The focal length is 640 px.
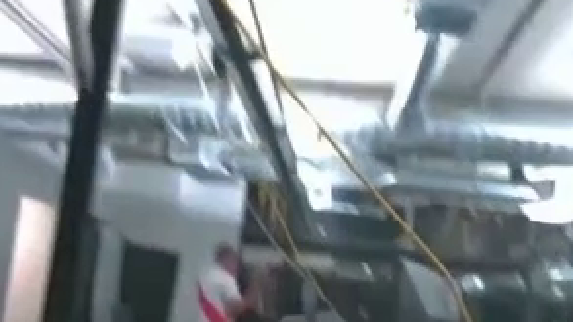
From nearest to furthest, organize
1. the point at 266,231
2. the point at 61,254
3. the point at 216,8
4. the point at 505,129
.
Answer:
the point at 61,254, the point at 216,8, the point at 505,129, the point at 266,231

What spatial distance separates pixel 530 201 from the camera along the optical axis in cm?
482.5

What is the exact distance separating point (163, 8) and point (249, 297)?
87.71 inches

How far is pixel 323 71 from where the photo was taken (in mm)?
4220

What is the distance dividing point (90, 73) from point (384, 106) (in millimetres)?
3951

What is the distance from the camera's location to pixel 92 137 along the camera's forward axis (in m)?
0.83

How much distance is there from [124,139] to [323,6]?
2.29m

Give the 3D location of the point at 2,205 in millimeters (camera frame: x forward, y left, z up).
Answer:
(5049, 2317, -365)

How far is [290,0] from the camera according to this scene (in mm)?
3440

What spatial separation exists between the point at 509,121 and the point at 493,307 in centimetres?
137.0

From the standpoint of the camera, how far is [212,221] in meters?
4.98

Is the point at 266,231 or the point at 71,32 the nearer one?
the point at 71,32

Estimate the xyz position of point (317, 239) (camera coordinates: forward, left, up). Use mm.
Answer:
(4806, -231, -599)

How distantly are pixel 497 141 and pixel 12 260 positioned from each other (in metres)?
3.86

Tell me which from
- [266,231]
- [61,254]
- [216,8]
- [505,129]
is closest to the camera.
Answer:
[61,254]

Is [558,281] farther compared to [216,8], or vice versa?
[558,281]

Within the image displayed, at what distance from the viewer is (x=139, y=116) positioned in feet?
15.95

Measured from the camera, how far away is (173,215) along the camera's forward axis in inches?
196.13

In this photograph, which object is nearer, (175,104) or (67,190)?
(67,190)

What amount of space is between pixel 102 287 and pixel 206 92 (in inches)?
66.78

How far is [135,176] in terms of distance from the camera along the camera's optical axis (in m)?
5.02

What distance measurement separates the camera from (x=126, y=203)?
4976 mm

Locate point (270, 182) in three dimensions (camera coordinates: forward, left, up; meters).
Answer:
(4.974, 0.129, -0.176)
